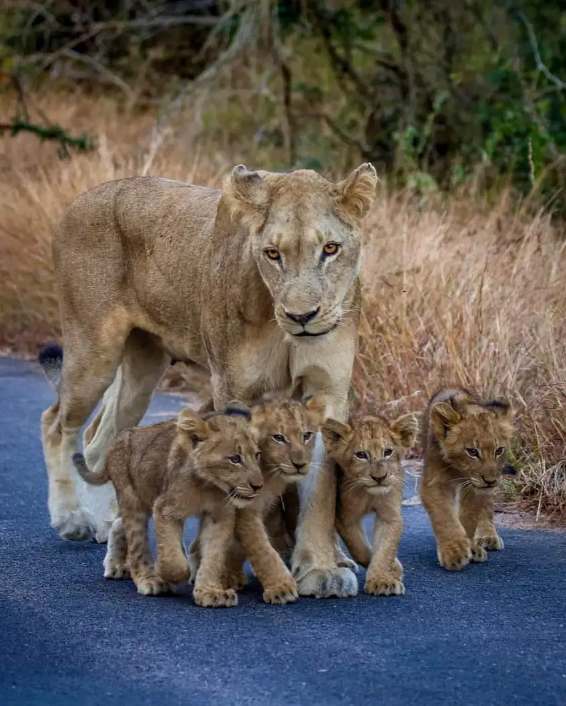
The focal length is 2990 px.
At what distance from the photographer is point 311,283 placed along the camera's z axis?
510 inches

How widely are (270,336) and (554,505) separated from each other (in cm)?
292

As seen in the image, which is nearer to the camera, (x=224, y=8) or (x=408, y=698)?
(x=408, y=698)

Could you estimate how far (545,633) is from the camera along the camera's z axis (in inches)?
452

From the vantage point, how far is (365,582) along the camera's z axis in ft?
43.1

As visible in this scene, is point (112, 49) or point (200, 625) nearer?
point (200, 625)

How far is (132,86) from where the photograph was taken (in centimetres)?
4941

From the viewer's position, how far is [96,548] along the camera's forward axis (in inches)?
597

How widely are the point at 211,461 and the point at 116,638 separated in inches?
52.1

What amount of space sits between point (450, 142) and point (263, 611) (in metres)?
27.4

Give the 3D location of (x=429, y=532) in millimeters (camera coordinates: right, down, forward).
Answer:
(779, 953, 15867)

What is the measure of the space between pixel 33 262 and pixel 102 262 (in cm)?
1210

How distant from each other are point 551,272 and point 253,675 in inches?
432

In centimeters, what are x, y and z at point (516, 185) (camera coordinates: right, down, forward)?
(259, -186, 3325)

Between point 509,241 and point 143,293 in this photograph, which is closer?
point 143,293

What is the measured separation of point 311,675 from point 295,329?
2875mm

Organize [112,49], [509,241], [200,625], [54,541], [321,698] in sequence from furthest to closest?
[112,49], [509,241], [54,541], [200,625], [321,698]

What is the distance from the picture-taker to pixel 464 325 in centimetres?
1906

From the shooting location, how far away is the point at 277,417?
41.9 feet

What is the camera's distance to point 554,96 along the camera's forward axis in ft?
121

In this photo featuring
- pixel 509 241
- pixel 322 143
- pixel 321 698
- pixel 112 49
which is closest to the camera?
pixel 321 698

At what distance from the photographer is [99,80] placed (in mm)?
49687

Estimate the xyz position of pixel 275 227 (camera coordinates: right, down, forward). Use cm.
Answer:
(-3, -56, 1329)
